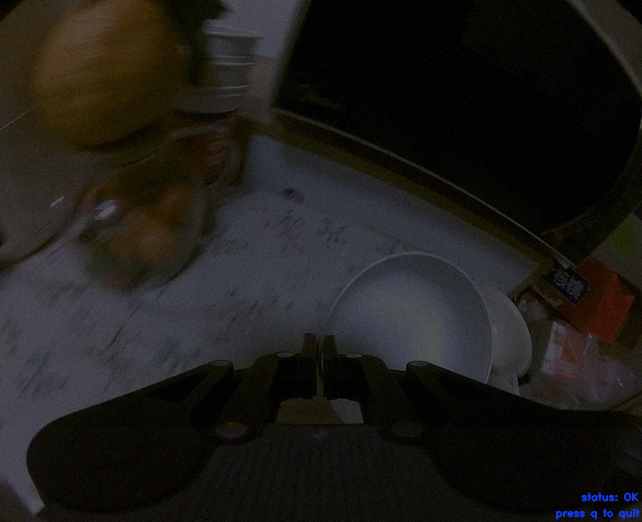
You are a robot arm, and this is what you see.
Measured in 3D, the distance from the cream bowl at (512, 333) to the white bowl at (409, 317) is 23.5 centimeters.
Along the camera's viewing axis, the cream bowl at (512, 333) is 32.1 centimeters out.
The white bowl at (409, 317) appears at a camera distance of 19.2 centimeters.
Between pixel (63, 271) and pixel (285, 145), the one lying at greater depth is pixel (285, 145).
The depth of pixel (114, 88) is 10.1 centimeters.
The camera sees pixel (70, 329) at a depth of 17.8 centimeters.
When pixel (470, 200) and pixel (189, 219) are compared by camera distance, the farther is pixel (470, 200).
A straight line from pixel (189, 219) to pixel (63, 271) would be 13.9 centimeters long.
